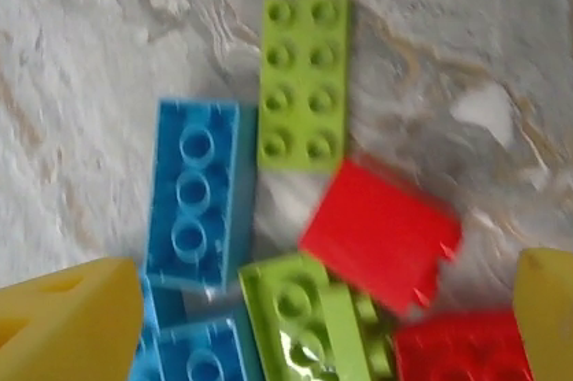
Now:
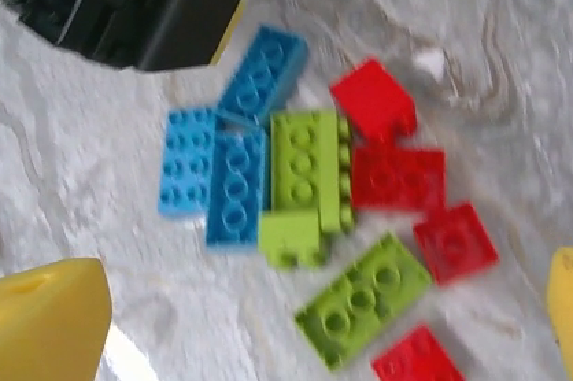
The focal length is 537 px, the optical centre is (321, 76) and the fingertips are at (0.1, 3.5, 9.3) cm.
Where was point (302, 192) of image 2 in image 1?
out of view
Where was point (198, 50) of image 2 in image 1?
out of view
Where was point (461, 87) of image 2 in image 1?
[548, 151]
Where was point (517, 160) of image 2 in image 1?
out of view
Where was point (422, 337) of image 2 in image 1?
out of view
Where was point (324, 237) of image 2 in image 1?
out of view
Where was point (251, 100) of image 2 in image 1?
[195, 240]
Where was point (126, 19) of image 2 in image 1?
out of view
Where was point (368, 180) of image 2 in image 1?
out of view
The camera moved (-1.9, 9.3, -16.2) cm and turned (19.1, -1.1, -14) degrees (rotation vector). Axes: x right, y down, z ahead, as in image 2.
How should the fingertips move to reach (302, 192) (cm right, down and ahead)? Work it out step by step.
Match in image 1: out of view, so can't triangulate
Depth ≈ 29.8 cm
Right of the camera = (x − centre x) × depth ÷ focal length = (302 − 321) × 29.8 ÷ 537 = -1.1 cm
Down from the camera = (y − centre y) × depth ÷ focal length = (192 − 76) × 29.8 ÷ 537 = 6.4 cm
From the fingertips = (right, down, depth) − fingertips = (-1.1, 6.4, 29.8) − (0.1, 3.5, 9.3) = (-1.2, 2.9, 20.5) cm
Between the fingers? no
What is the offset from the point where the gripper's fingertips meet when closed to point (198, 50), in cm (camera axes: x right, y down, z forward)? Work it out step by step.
Match in image 1: out of view, so can't triangulate
Depth ≈ 24.0 cm
Right of the camera = (x − centre x) × depth ÷ focal length = (198 − 321) × 24.0 ÷ 537 = -5.5 cm
Down from the camera = (y − centre y) × depth ÷ focal length = (50 − 76) × 24.0 ÷ 537 = -1.2 cm
From the fingertips = (right, down, depth) − fingertips = (-5.5, -1.2, 24.0) − (0.1, 3.5, 9.3) = (-5.6, -4.7, 14.7) cm
Between the fingers? no
